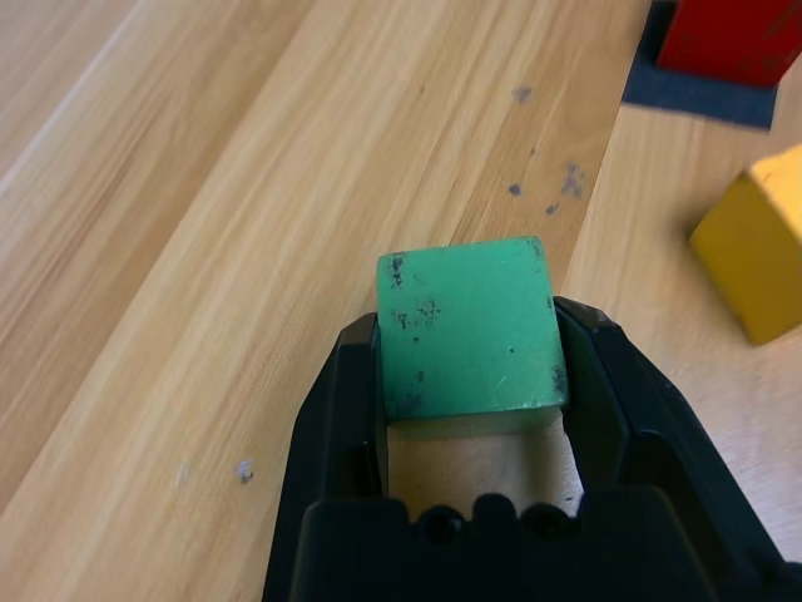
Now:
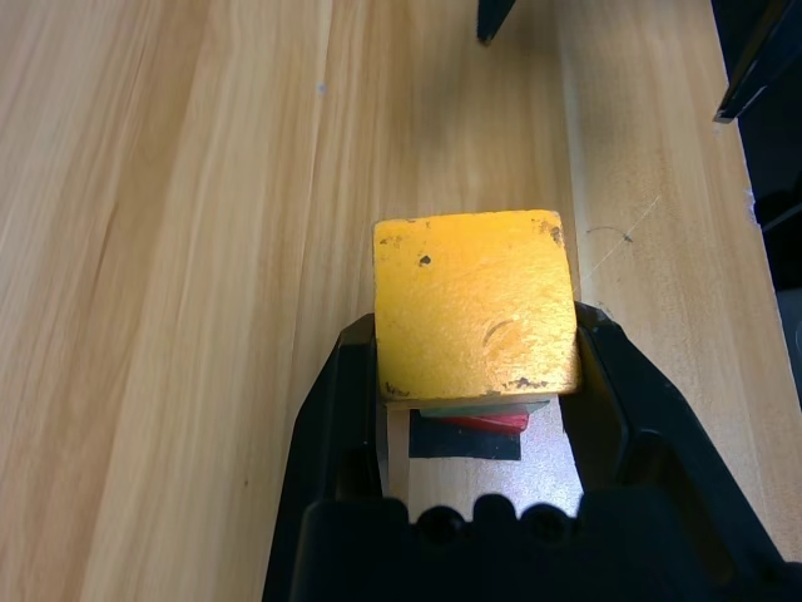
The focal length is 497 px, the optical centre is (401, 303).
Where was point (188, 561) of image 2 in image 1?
[353, 158]
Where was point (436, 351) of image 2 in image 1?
moved
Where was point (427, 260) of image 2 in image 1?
moved
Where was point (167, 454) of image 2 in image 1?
[357, 66]
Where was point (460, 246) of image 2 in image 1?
moved
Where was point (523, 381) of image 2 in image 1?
moved
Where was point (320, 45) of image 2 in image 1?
out of view
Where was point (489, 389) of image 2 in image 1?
moved
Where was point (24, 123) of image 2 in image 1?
out of view
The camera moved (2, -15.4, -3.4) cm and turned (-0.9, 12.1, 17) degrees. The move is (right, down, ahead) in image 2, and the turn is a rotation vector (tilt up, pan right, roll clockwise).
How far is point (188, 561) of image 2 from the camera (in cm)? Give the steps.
Same point in image 1: (353, 158)
Lens distortion: small
Corrected for the turn = (353, 158) rotated by (0.9, -12.1, -17) degrees = (199, 179)
Disparity in y = 179 - 561 = -382 px
Pixels from centre = 179 - 303 = -124 px
Depth = (focal length * move down - pixels from centre * move ahead) / disparity = (497 * (-15.4) - (-124) * (-3.4)) / (-382) = (-7653.8 - 421.6) / (-382) = -8075.4 / (-382) = 21.1 cm
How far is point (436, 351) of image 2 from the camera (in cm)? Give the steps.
Same point in image 1: it moved, so can't triangulate
Estimated depth ~ 10.4 cm
